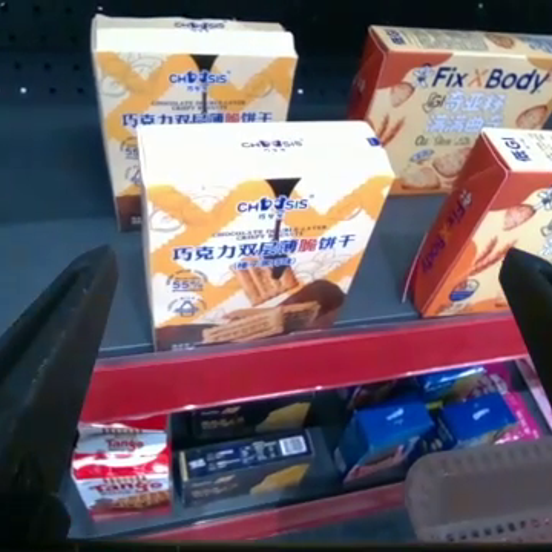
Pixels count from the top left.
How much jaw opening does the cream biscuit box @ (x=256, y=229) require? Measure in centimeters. Around 11.8 cm.
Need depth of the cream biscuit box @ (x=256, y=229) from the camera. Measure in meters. Around 0.244 m.
